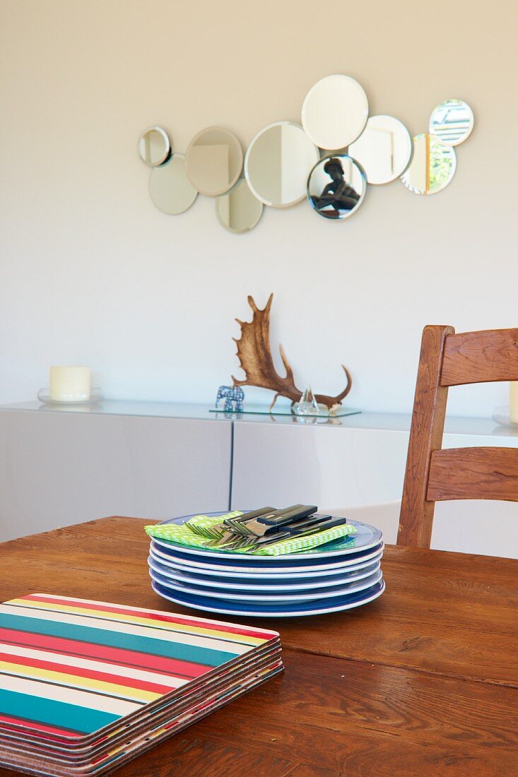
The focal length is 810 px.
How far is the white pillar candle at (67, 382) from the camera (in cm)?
292.8
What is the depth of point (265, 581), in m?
0.74
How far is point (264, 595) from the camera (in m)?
0.74
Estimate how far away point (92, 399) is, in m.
2.98
